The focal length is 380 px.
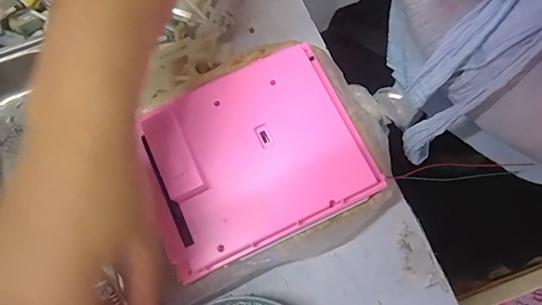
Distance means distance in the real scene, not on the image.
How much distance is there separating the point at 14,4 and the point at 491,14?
0.381 meters

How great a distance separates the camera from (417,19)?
279 millimetres

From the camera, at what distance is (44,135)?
0.574 feet

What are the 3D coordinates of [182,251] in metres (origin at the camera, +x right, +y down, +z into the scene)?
(-0.059, 0.067, 0.259)

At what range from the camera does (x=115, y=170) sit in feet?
0.595

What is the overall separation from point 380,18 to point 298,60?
168 millimetres

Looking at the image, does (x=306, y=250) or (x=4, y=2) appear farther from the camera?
(x=4, y=2)

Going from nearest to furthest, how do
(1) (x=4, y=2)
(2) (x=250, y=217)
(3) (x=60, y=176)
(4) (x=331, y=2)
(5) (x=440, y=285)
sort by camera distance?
(3) (x=60, y=176), (2) (x=250, y=217), (5) (x=440, y=285), (1) (x=4, y=2), (4) (x=331, y=2)

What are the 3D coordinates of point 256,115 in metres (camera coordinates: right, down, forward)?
(-0.010, -0.027, 0.281)

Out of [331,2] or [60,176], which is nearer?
[60,176]

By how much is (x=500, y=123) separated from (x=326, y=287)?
0.178 m

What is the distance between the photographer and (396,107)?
297 millimetres

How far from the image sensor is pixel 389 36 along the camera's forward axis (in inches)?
15.21

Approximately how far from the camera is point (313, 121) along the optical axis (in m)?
0.281

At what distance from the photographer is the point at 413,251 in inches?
12.19

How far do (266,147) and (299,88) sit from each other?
5.4 centimetres

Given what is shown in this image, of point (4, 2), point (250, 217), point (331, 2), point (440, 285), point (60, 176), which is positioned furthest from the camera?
point (331, 2)

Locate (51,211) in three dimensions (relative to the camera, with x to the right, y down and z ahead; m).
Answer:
(-0.097, 0.026, 0.169)

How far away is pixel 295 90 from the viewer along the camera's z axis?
11.34 inches

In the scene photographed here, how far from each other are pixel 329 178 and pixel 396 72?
0.578ft

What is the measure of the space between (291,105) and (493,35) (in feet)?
0.446

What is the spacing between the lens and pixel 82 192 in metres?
0.173

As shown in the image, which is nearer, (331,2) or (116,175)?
(116,175)
